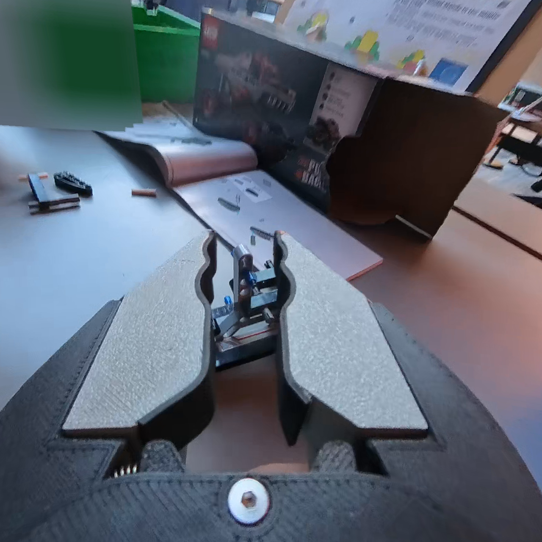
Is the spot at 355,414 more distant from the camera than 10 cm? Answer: no
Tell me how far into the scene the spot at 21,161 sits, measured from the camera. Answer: 32.9 cm
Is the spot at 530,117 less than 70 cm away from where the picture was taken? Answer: no
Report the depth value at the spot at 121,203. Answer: 31.4 cm
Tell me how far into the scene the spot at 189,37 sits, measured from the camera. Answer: 49.4 cm
